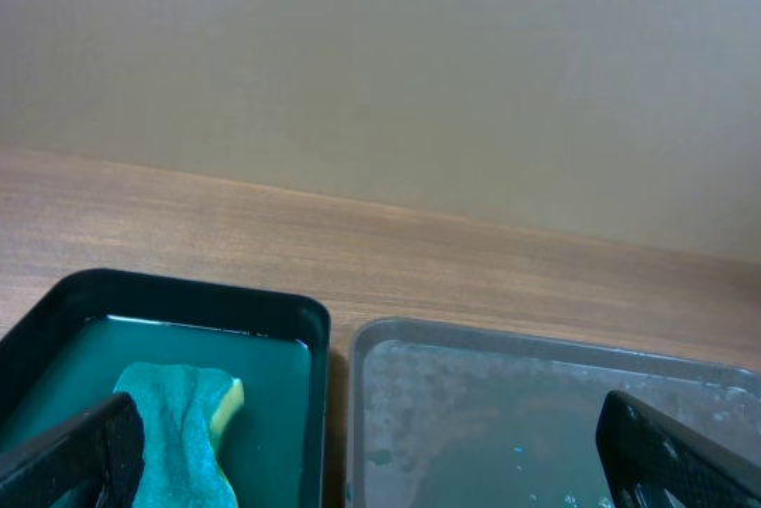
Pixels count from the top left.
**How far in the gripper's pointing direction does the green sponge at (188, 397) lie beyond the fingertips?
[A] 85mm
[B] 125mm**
B

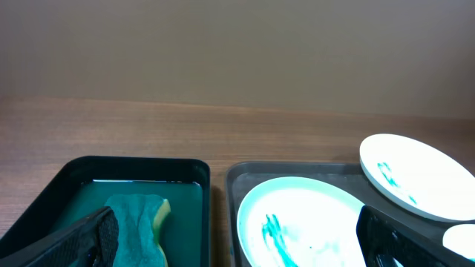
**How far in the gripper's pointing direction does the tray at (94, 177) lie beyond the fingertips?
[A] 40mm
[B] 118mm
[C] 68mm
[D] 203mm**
D

